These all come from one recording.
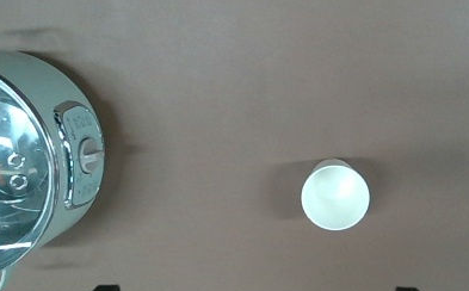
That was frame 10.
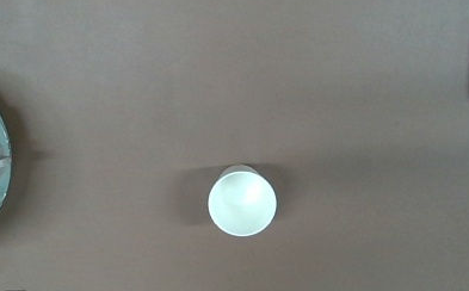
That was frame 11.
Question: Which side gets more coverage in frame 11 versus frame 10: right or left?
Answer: right

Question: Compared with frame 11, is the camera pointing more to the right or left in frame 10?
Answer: left

